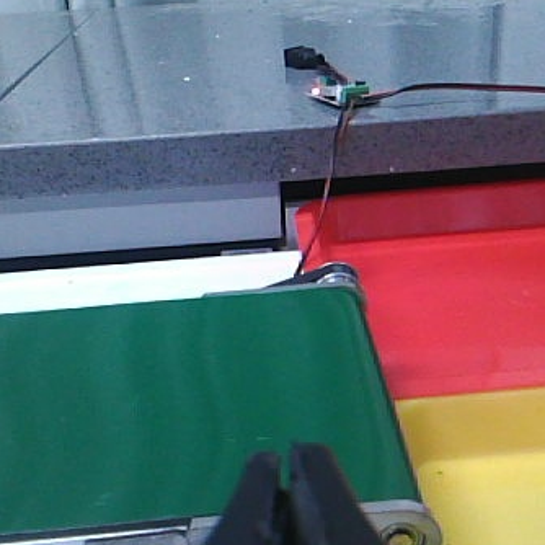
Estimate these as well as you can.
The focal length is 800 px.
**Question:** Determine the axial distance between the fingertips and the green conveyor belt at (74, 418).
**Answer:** about 17.5 cm

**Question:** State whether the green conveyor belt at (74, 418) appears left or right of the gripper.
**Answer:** left

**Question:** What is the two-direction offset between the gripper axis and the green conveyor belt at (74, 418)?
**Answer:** left: 8.4 cm, down: 8.3 cm

